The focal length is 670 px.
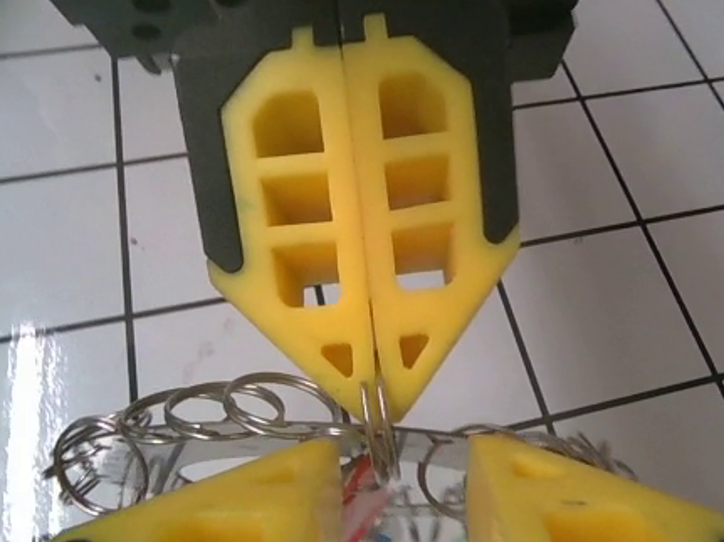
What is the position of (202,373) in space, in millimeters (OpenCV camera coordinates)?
(-80, 51, 342)

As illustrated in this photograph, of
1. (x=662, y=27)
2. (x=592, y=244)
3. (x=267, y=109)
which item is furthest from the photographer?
(x=662, y=27)

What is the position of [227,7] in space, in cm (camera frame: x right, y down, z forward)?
(-2.2, -4.3, 10.6)

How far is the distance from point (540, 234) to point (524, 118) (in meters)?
0.087

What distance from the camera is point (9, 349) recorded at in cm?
34.3

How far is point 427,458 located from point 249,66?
255 mm

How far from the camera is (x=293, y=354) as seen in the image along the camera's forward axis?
109 mm

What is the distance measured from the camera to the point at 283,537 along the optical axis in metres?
0.067

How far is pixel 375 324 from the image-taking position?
0.108 m

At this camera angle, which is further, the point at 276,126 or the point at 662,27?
the point at 662,27

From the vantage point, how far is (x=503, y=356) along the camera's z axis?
353mm

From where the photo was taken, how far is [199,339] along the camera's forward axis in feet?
1.148

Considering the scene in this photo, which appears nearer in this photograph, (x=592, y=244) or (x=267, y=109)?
(x=267, y=109)

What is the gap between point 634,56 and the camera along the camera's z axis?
458 millimetres

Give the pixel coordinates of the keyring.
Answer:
[217,411]

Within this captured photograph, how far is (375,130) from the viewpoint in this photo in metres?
0.103

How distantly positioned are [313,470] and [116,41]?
3.64 inches
